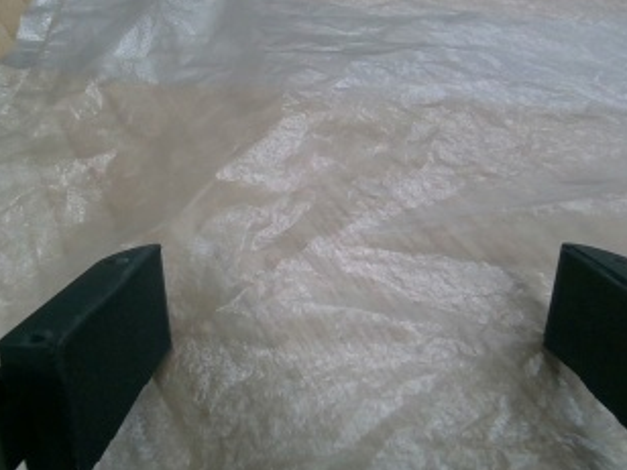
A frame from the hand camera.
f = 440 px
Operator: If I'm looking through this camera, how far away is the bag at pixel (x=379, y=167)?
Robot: 12.1 centimetres
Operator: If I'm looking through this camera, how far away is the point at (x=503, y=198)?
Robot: 11.5 centimetres
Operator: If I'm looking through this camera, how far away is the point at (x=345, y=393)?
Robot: 9.3 centimetres
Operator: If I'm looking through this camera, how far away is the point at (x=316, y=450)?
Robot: 8.8 centimetres
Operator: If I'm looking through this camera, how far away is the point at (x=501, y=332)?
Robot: 9.9 centimetres
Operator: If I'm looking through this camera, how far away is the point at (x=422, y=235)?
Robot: 11.1 centimetres
